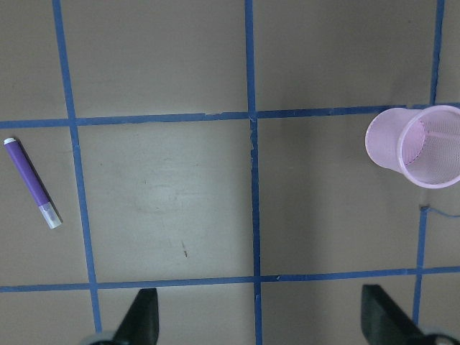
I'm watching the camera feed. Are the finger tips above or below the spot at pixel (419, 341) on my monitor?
above

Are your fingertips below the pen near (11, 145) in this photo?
yes

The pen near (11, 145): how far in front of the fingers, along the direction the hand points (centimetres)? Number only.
28.7

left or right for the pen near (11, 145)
left

